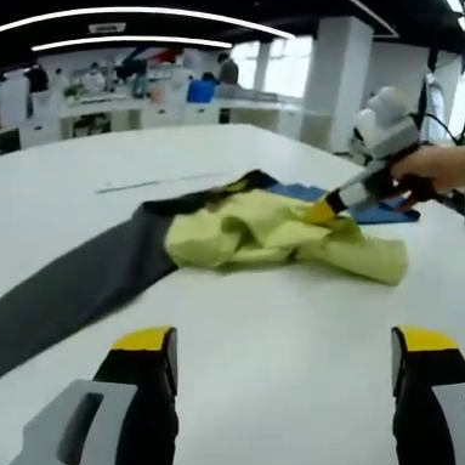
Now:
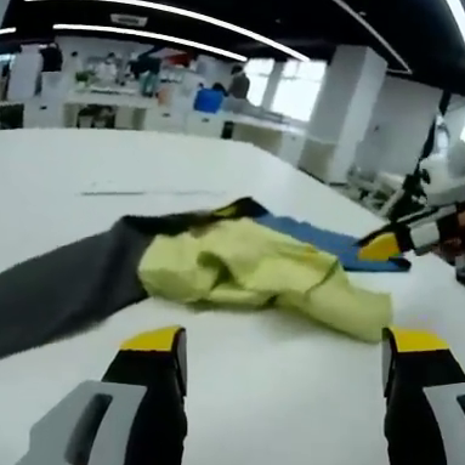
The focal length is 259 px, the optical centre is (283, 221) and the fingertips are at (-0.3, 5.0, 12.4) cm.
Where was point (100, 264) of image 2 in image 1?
[127, 247]
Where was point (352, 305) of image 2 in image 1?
[370, 253]
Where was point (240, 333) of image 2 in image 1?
[266, 289]
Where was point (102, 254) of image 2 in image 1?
[128, 239]
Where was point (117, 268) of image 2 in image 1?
[144, 249]
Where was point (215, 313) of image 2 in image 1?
[242, 273]
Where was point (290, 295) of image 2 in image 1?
[310, 248]
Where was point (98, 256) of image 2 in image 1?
[125, 241]
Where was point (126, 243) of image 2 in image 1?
[149, 226]
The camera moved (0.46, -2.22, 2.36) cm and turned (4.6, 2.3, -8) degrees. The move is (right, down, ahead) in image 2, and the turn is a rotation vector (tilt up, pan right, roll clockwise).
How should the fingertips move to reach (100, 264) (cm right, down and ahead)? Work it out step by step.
In image 1: (127, 247)
Lens distortion: too large to triangulate
Depth ≈ 23.3 cm
Right of the camera ≈ -20.4 cm
Down from the camera ≈ 4.7 cm
From the fingertips = (right, down, depth) − fingertips = (-20.4, 4.7, 23.3) − (-0.3, 5.0, 12.4) = (-20.1, -0.3, 10.9) cm
Between the fingers? no
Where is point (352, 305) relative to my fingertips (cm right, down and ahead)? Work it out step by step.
In image 1: (370, 253)
Lens distortion: too large to triangulate
Depth ≈ 31.1 cm
Right of the camera ≈ 8.9 cm
Down from the camera ≈ 10.7 cm
From the fingertips = (right, down, depth) − fingertips = (8.9, 10.7, 31.1) − (-0.3, 5.0, 12.4) = (9.2, 5.7, 18.7) cm
Between the fingers? no
